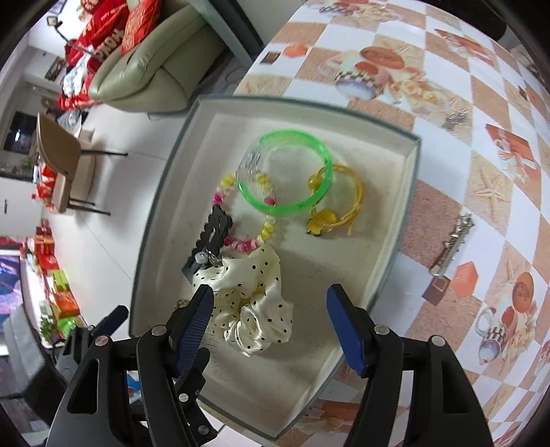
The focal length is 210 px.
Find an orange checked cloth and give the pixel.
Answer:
(447, 165)

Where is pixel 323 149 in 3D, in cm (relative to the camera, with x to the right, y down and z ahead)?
(4.2, -6.6, 15.3)

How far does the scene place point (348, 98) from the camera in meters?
0.164

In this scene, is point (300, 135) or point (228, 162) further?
point (228, 162)

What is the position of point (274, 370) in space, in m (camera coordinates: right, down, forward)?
(0.004, 0.128, 0.171)

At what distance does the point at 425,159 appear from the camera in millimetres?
139

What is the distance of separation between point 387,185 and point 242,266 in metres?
0.129

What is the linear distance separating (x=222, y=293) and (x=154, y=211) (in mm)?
116

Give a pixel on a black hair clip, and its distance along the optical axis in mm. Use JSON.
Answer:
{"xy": [213, 234], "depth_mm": 181}

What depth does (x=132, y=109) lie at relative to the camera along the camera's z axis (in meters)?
0.903

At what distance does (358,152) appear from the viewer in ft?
0.519

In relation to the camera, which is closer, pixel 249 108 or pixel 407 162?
pixel 407 162

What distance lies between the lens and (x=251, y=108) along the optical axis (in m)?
0.176

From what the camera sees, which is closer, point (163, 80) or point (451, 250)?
point (451, 250)

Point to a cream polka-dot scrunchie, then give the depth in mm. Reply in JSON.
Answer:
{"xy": [254, 309], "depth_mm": 137}

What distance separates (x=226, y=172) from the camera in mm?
199

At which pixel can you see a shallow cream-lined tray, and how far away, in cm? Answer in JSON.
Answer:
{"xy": [406, 193], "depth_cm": 12.3}

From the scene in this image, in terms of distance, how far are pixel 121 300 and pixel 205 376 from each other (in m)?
1.368

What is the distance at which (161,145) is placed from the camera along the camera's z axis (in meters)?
1.045

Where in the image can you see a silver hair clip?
(454, 244)

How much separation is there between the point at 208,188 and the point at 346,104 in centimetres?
16.2

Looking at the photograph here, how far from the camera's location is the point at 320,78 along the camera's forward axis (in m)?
0.173

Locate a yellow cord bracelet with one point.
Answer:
(344, 199)
